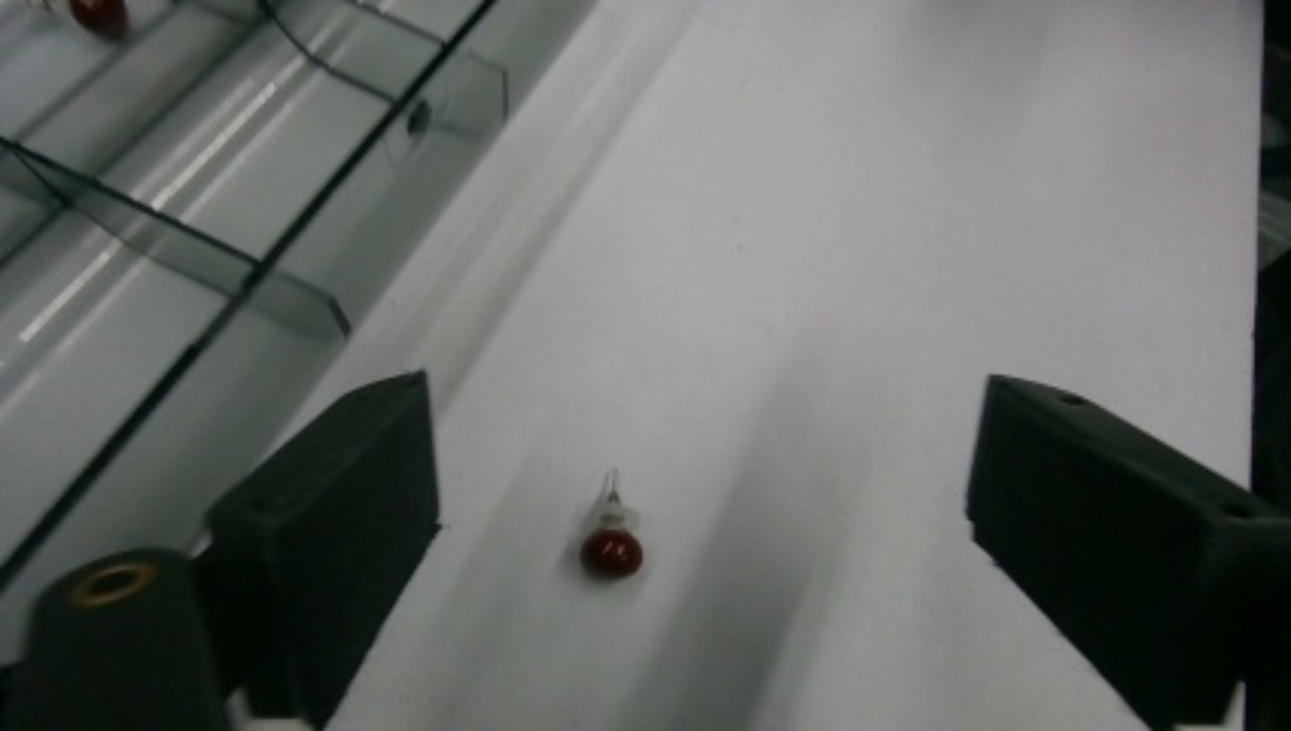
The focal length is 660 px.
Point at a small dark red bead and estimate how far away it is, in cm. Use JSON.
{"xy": [610, 555], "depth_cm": 11.7}
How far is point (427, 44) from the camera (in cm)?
16.2
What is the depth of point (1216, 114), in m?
0.205
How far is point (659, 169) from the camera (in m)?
0.163
